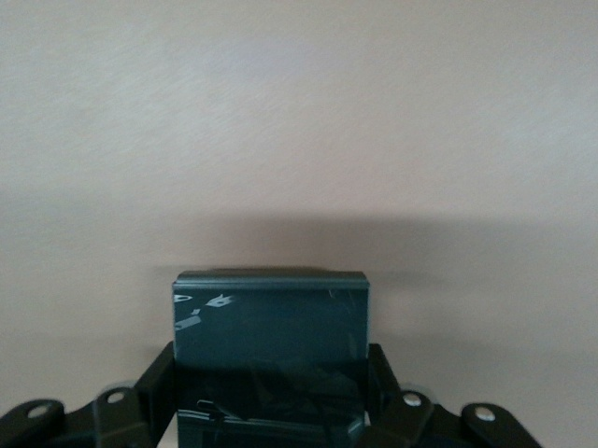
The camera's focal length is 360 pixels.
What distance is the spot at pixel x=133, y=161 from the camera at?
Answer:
6 inches
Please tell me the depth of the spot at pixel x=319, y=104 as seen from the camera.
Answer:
6 inches
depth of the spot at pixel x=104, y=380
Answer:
6 inches
